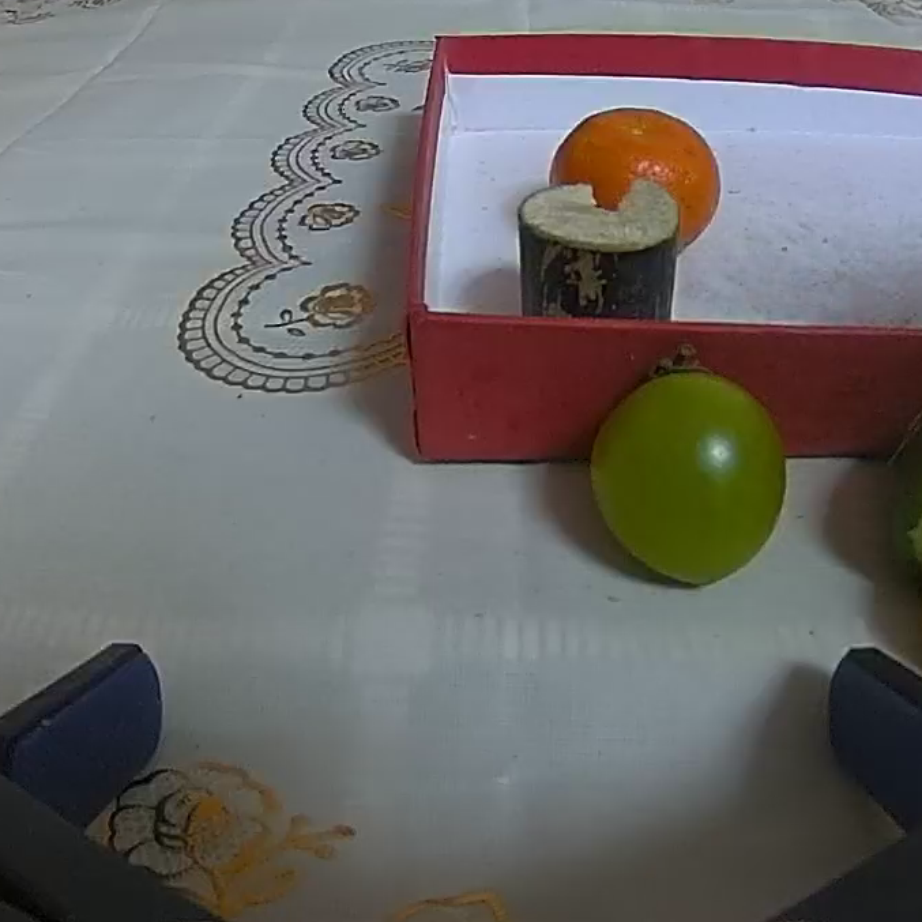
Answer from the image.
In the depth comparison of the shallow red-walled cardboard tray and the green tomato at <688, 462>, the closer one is the green tomato.
